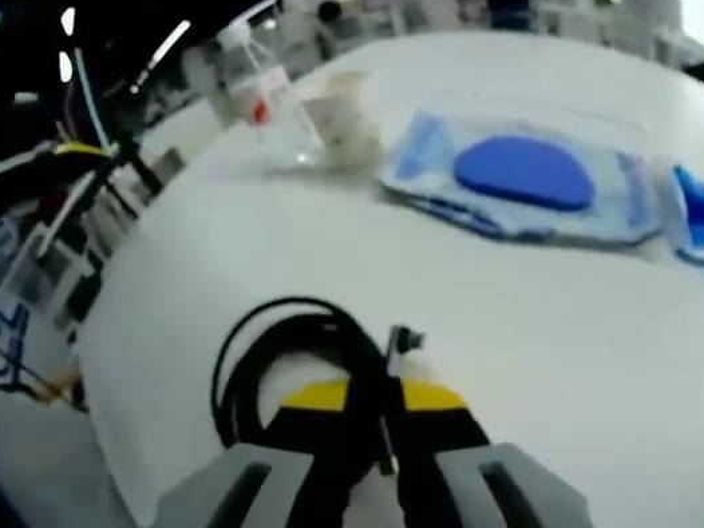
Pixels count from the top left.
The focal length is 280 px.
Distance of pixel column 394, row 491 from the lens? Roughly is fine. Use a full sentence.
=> The estimated depth of pixel column 394, row 491 from the camera is 10 cm.
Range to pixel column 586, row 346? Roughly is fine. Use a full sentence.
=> The estimated depth of pixel column 586, row 346 from the camera is 10 cm.
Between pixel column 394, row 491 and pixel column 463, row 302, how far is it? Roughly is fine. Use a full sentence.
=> The vector from pixel column 463, row 302 to pixel column 394, row 491 has a length of 10 cm.
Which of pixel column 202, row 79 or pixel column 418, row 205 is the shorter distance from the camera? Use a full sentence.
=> Checking pixel column 202, row 79 against pixel column 418, row 205, the one with less depth is pixel column 418, row 205.
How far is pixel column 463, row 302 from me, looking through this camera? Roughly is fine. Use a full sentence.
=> The camera sees pixel column 463, row 302 at a depth of 14 cm.
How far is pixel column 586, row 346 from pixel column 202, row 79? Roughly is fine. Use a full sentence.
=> A string stretched from pixel column 586, row 346 to pixel column 202, row 79 would measure 552 cm.
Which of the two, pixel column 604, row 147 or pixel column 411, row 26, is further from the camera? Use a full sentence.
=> As for pixel column 604, row 147 and pixel column 411, row 26, the farther away is pixel column 411, row 26.
